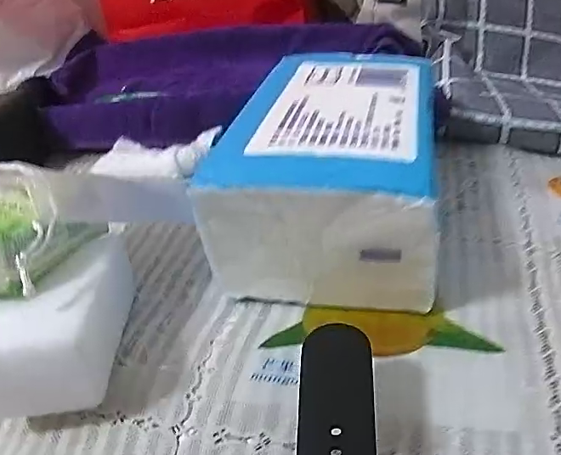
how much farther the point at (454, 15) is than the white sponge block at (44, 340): 23.3 cm
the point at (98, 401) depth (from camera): 17.1 cm
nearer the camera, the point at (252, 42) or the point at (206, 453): The point at (206, 453)
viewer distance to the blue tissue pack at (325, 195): 17.8 cm
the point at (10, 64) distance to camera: 52.5 cm
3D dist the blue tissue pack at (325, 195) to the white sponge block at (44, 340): 10.6 cm
